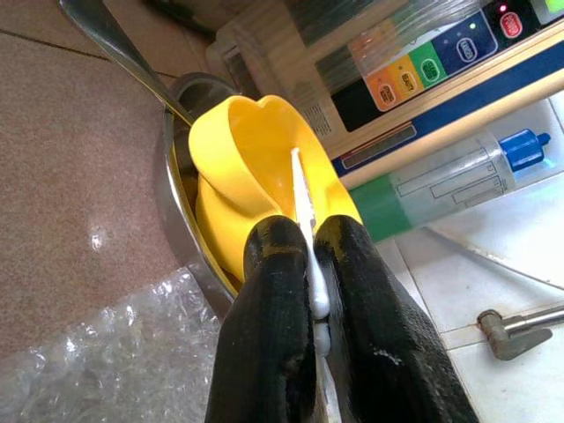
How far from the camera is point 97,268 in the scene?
12.1 centimetres

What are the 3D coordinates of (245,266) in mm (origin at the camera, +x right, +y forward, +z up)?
(-10, 90, -14)

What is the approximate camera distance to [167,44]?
232 millimetres

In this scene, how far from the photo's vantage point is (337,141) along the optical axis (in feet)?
1.044

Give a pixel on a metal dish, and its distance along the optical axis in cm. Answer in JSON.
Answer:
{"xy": [176, 229], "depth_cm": 13.6}

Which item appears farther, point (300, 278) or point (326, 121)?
point (326, 121)

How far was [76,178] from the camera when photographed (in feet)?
0.428

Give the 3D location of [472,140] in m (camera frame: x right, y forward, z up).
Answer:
(0.154, 0.290, 0.060)

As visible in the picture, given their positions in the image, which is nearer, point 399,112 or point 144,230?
point 144,230

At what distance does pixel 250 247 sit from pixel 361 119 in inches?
9.66

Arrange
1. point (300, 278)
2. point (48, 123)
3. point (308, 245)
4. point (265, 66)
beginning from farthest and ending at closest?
1. point (265, 66)
2. point (48, 123)
3. point (308, 245)
4. point (300, 278)

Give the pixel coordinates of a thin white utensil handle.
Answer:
(304, 211)

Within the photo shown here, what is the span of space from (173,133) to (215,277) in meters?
0.058

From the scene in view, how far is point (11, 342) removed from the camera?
92mm

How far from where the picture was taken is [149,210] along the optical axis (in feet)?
0.504

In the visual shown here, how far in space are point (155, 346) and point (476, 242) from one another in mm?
461

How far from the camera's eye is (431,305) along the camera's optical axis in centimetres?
50.7

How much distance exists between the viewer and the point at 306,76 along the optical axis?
30.4 centimetres
